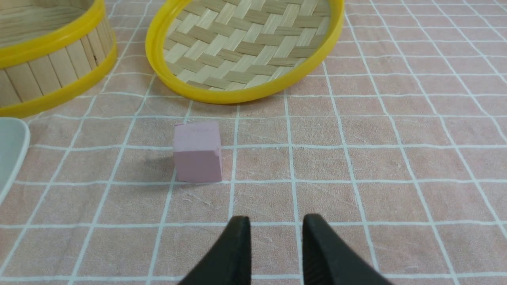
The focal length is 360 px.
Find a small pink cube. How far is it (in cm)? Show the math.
Position in the image: (198, 145)
Opposite edges: (196, 122), (198, 182)
Span in pixels = √((198 − 196)² + (182 − 122)²) = 60 px
Actual span ≈ 4.8 cm
Distance = focal length × actual span ÷ span in pixels = 360 × 4.8 ÷ 60 = 28.8 cm
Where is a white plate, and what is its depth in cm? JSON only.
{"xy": [14, 131], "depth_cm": 30.2}
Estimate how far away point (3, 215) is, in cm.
26.8
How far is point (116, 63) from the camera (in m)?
0.42
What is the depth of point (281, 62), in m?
0.38
